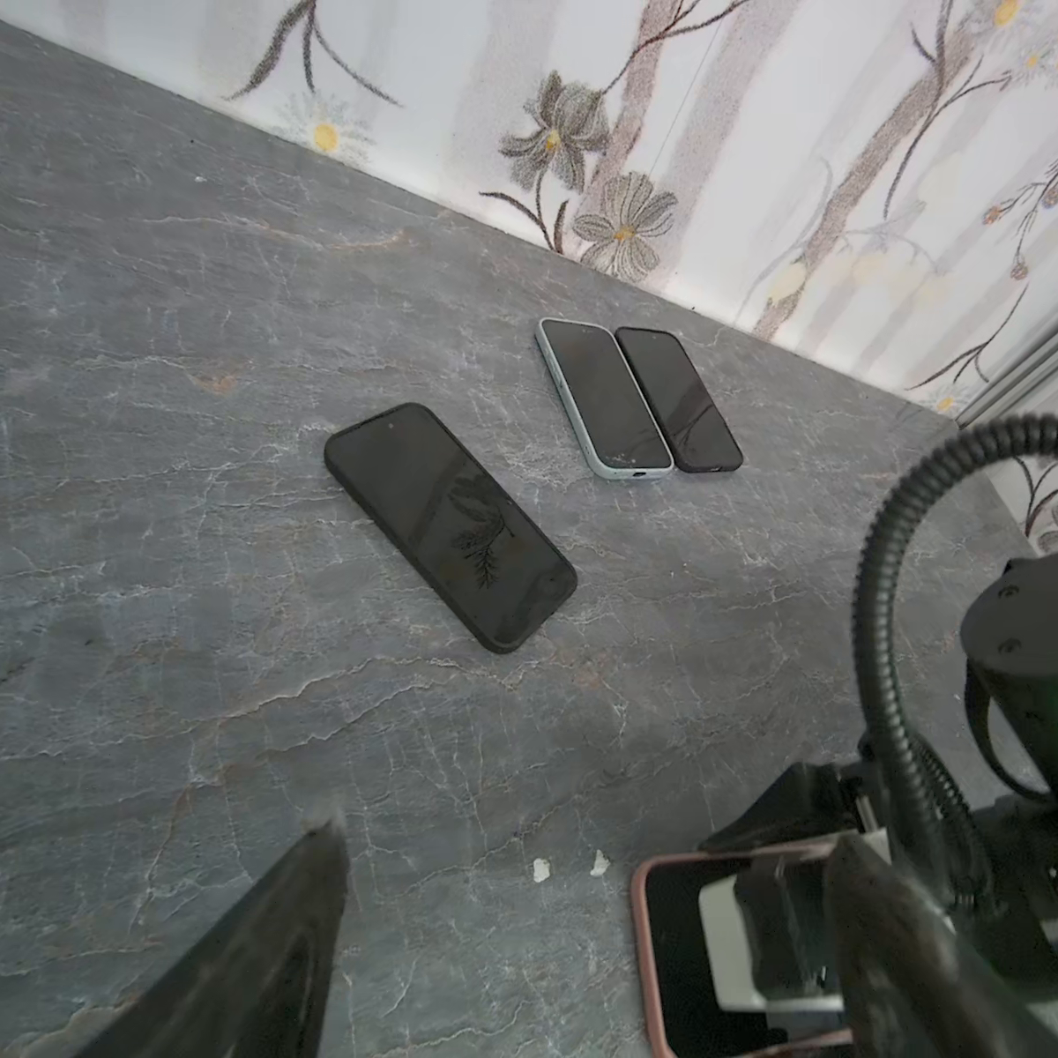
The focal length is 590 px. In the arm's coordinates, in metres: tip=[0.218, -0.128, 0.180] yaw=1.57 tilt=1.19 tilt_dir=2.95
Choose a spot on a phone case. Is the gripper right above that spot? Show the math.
Phone case: pixel (599, 468)
Spot straight below the gripper: (363, 964)
Offset right in the image ≈ 0.101 m
Offset up in the image ≈ 0.272 m
Image right, in the arm's axes = (cos(yaw), sin(yaw)) = (cos(1.57), sin(1.57)) = (0.001, 1.000)
Image up, in the arm's axes = (-sin(yaw), cos(yaw)) = (-1.000, 0.001)
Move = offset right * image right + offset up * image up = 0.101 * (0.001, 1.000) + 0.272 * (-1.000, 0.001) = (-0.272, 0.101) m
Target = tip + move = (0.218, -0.128) + (-0.272, 0.101) = (-0.054, -0.027) m
Length of the move = sqrt((-0.272)^2 + 0.101^2) = 0.290 m
Lined up (within 0.02 m)? 0.290 >= 0.02, so no
